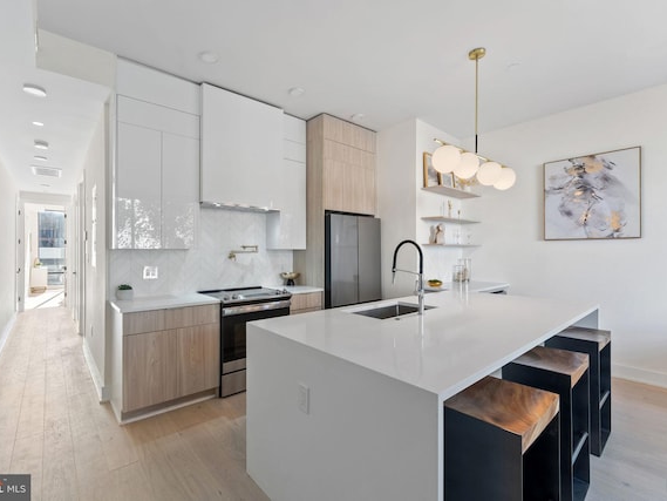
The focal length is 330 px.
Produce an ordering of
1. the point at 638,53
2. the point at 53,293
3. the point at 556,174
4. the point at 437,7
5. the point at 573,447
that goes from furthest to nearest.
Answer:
the point at 53,293 > the point at 556,174 > the point at 638,53 > the point at 437,7 > the point at 573,447

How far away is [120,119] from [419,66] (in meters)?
2.46

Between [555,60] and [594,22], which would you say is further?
[555,60]

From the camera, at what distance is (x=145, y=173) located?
2.67m

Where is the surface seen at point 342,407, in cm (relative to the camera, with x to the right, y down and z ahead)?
(3, 59, 125)

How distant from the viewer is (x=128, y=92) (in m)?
2.59

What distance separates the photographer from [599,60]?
2.78 meters

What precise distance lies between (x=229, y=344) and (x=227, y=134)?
6.36 feet

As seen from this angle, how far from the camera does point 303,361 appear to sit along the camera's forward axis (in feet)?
4.70

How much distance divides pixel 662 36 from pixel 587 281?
2.26 metres

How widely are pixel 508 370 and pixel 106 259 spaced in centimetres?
305

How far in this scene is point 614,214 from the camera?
3488mm

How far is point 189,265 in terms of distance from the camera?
319cm

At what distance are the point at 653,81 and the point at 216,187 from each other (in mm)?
4181

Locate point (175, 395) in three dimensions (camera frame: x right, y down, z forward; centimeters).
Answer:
(-125, 115, 258)

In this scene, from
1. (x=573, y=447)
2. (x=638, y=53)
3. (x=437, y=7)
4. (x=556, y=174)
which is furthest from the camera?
(x=556, y=174)

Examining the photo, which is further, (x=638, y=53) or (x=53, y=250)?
(x=53, y=250)

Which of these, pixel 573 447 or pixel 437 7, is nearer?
pixel 573 447

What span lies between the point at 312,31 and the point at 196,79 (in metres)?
1.22

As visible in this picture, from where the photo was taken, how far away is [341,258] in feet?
12.3

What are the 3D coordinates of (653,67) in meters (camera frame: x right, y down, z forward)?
(2.74, -1.57, 2.92)

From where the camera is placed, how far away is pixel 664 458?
211cm

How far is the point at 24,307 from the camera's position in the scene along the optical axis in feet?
21.0
